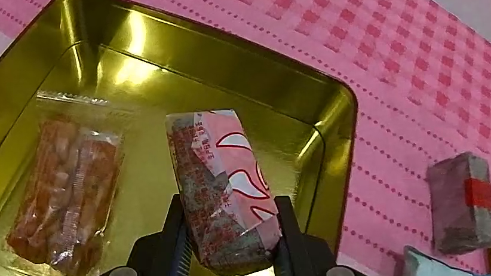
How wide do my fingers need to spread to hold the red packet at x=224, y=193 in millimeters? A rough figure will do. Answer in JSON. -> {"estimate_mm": 26}
